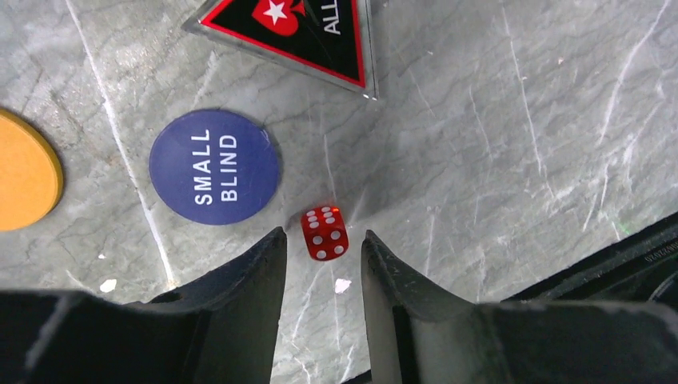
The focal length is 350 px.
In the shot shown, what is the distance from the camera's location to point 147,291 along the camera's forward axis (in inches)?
6.09

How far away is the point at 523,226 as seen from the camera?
0.19 metres

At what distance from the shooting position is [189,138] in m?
0.13

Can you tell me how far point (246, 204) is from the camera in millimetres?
143

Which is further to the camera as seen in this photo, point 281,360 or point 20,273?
point 281,360

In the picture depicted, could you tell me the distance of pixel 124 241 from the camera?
0.14 m

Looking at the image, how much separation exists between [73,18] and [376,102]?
10.5 centimetres

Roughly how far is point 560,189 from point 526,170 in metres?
0.03

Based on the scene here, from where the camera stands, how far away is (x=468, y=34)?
0.441ft

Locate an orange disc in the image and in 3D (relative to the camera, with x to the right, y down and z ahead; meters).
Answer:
(24,172), at (-0.110, -0.008, 0.119)

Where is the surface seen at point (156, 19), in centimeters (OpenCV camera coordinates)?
(-5.9, -5.6, 11.0)

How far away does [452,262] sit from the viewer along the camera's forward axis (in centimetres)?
18.9

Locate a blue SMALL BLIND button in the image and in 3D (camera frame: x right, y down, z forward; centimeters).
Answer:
(215,167), at (-4.7, -1.0, 13.3)

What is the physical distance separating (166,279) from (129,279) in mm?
15

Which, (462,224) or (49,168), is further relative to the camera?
(462,224)

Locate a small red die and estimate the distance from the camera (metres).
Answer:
(325, 233), 0.141 metres

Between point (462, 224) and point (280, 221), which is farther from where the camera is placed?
point (462, 224)

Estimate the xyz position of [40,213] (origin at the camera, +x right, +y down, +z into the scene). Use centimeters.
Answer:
(-11.0, 0.7, 12.7)

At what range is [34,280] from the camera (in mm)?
141

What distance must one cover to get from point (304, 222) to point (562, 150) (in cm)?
13.3
